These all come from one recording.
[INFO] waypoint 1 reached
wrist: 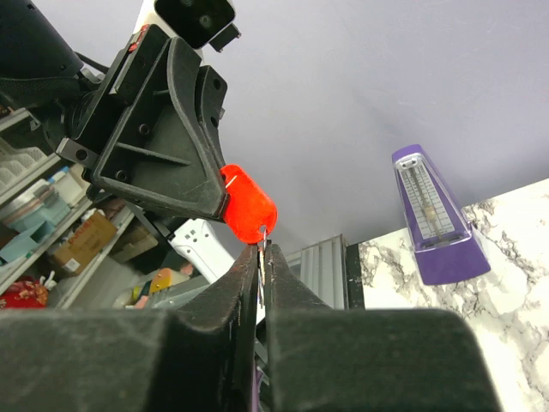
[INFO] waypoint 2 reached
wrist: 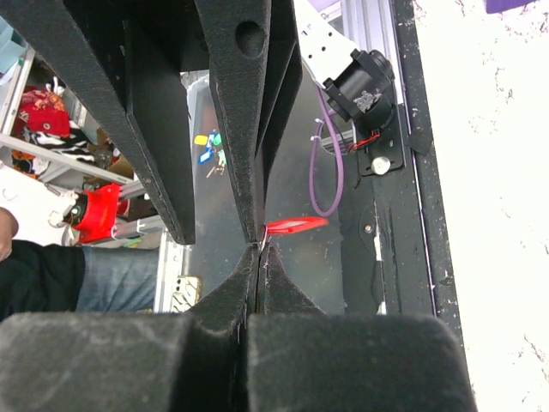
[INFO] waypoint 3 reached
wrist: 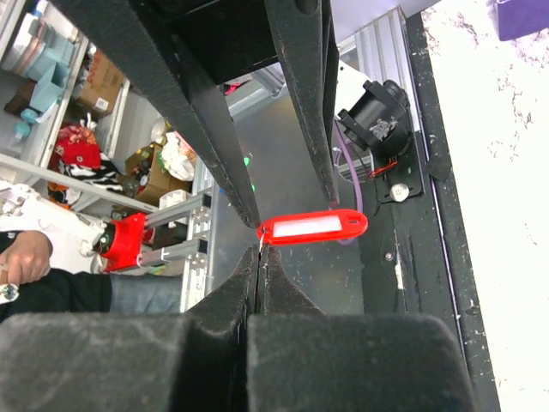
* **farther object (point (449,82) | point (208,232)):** point (208,232)
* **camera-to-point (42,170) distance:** 164.1 centimeters
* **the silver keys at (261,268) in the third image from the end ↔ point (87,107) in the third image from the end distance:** 18.5 centimeters
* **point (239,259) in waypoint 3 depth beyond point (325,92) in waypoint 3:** 56.2 centimeters
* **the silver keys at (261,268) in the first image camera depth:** 11.3 centimeters
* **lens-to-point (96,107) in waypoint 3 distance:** 198.1 centimeters
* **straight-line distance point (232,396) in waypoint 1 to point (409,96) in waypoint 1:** 54.4 centimeters
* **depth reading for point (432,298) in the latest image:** 45.3 centimeters
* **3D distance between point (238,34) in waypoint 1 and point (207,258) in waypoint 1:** 31.6 centimeters
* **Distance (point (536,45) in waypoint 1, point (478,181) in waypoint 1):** 22.0 centimeters
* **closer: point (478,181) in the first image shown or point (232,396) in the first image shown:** point (232,396) in the first image shown
